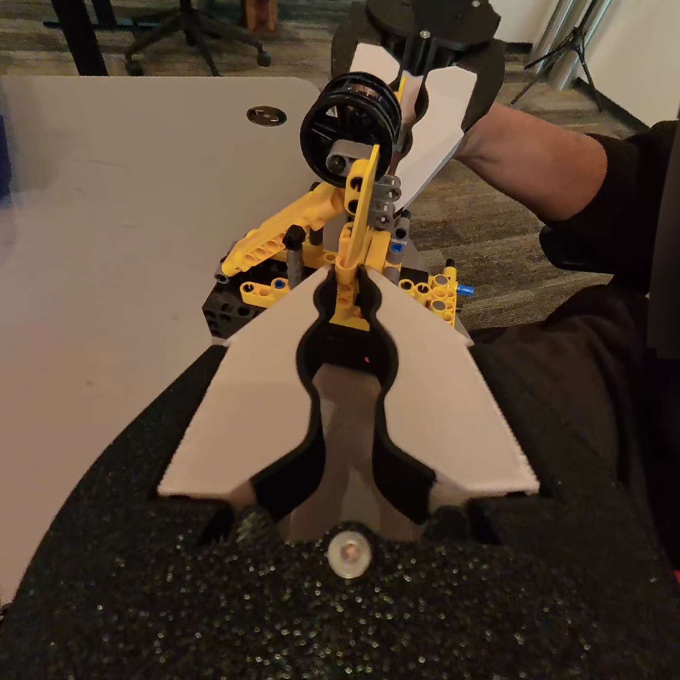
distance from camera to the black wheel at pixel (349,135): 0.115 metres
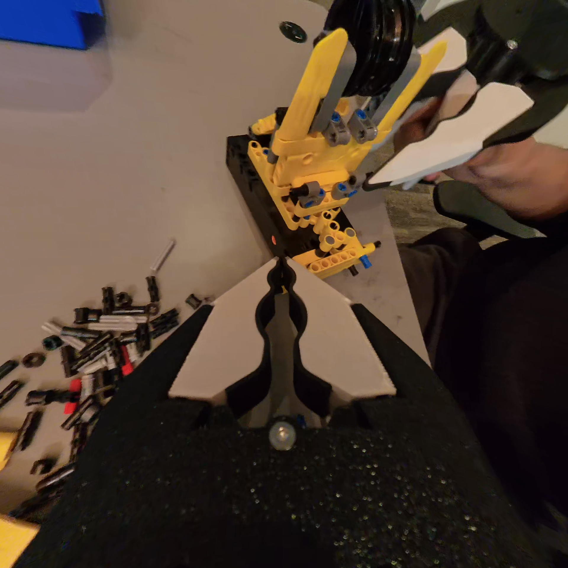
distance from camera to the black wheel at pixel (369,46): 0.082 metres
